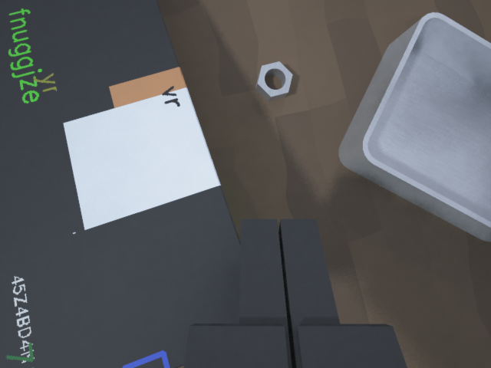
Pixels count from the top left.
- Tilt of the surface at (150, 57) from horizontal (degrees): 17
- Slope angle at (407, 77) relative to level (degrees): 0
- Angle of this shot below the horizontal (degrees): 84
